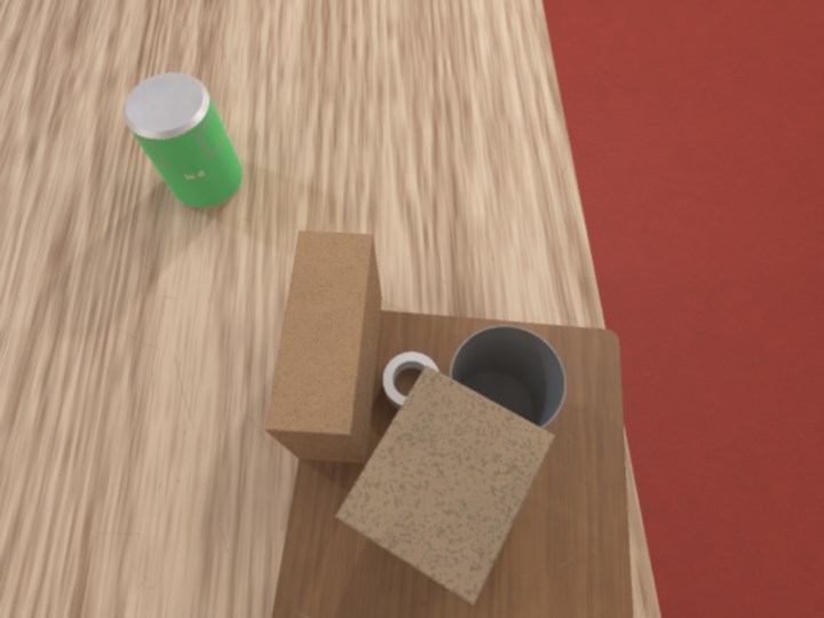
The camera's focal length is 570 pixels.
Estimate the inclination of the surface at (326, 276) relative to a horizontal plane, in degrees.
About 0°

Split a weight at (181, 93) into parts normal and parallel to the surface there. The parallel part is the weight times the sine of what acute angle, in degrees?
About 0°

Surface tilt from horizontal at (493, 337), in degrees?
About 88°

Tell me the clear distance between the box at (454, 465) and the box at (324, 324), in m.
About 0.030 meters

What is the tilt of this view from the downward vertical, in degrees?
About 24°

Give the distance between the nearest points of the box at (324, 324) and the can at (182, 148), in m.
About 0.147 meters

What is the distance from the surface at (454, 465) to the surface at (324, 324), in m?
About 0.155 meters

